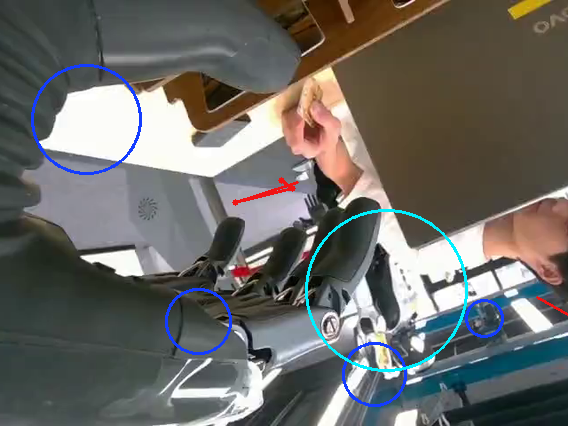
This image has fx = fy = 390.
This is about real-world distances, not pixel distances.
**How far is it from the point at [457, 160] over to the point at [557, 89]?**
0.085 meters or so.

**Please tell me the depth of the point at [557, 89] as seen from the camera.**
Its depth is about 0.266 meters.

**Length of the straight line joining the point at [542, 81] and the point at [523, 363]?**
Just about 4.716 meters.

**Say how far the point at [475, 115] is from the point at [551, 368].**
The distance is about 4.780 meters.

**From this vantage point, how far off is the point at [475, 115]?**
Close to 0.288 meters.

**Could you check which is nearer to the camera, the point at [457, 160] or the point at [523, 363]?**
The point at [457, 160] is nearer.

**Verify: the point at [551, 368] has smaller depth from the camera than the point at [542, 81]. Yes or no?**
no

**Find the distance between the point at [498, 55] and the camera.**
Depth: 0.294 meters.

